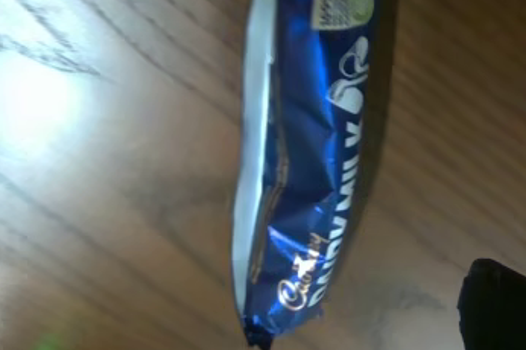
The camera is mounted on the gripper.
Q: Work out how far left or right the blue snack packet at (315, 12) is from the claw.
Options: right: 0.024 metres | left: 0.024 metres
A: right: 0.024 metres
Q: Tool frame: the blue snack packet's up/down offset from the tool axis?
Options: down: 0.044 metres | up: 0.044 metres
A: up: 0.044 metres
